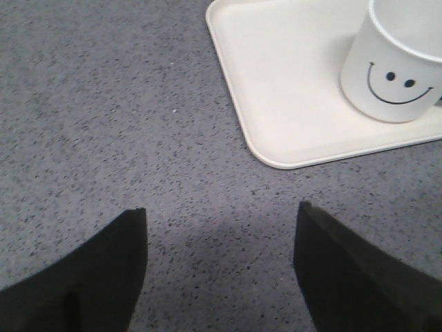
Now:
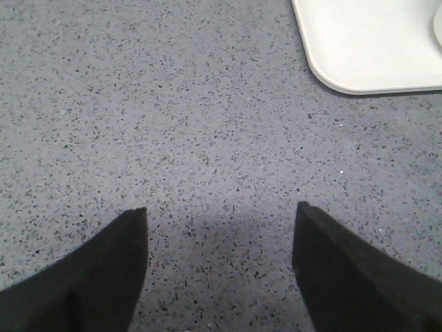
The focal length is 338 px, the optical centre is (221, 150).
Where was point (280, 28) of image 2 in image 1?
[220, 109]
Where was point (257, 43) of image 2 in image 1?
[201, 126]
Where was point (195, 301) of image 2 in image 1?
out of view
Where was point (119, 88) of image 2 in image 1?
[75, 188]
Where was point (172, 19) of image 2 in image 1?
[121, 112]
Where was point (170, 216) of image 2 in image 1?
hidden
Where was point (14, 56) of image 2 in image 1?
out of view
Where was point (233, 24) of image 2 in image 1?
[178, 110]
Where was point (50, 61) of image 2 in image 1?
[9, 169]
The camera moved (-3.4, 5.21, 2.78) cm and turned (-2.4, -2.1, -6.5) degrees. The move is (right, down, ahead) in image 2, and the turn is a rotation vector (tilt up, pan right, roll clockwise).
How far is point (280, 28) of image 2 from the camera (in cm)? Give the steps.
Same point in image 1: (220, 109)
Lens distortion: small
Without the rotation = (220, 109) rotated by (2.4, 2.1, 6.5) degrees = (238, 95)
Disparity in y = 95 - 28 = 67 px
Pixels from centre = 95 - 150 = -55 px
Depth = (focal length · move down - pixels from centre · move ahead) / disparity = (338 · 5.21 - (-55) · 2.78) / 67 = (1760.98 - (-152.9)) / 67 = 1913.88 / 67 = 28.6 cm
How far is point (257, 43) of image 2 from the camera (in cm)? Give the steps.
Same point in image 1: (201, 126)
Lens distortion: small
Without the rotation = (201, 126) rotated by (2.4, 2.1, 6.5) degrees = (217, 110)
Disparity in y = 110 - 43 = 67 px
Pixels from centre = 110 - 150 = -40 px
Depth = (focal length · move down - pixels from centre · move ahead) / disparity = (338 · 5.21 - (-40) · 2.78) / 67 = (1760.98 - (-111.2)) / 67 = 1872.18 / 67 = 27.9 cm
